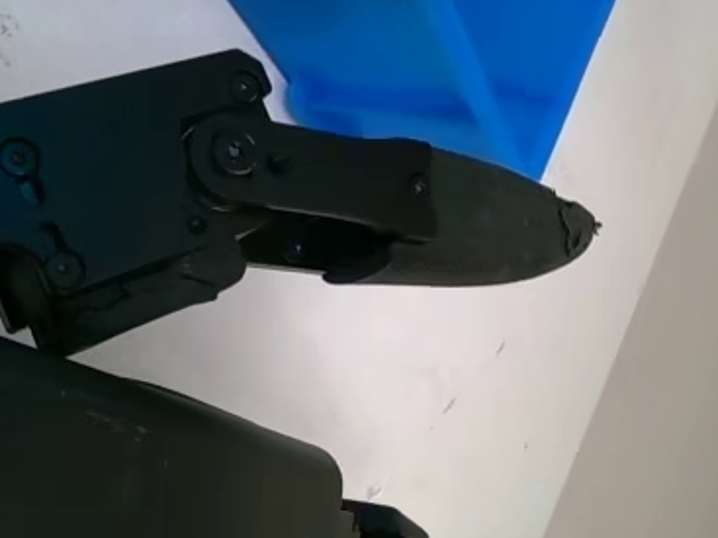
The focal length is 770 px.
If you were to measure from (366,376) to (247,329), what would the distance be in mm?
77

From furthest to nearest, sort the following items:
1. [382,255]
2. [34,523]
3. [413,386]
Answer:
1. [413,386]
2. [382,255]
3. [34,523]

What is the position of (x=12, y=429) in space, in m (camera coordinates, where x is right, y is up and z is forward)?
(-0.028, -0.013, 0.060)

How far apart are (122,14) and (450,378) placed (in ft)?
0.791

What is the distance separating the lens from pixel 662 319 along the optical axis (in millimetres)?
568

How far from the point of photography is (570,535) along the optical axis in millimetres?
536

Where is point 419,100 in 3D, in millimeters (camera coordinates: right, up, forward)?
(18, 50, 230)

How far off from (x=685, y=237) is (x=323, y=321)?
0.383 meters

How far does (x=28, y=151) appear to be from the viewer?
0.233 ft

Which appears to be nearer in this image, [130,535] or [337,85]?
[130,535]

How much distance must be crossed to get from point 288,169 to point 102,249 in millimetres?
24

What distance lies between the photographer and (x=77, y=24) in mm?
197

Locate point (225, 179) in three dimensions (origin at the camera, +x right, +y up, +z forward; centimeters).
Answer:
(-1.4, 1.0, 8.2)

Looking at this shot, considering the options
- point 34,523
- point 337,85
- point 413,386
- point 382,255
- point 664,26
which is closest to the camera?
point 34,523

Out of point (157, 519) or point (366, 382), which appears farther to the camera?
point (366, 382)

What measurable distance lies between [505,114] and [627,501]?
37.1 centimetres

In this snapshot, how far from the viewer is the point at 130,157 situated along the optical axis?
0.254 feet

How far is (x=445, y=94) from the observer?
22.2cm

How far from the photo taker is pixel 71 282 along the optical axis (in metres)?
0.072

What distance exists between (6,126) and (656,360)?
0.552 meters

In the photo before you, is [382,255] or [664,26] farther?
[664,26]

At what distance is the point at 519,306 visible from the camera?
425 mm

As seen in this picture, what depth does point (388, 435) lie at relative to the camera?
1.146 ft
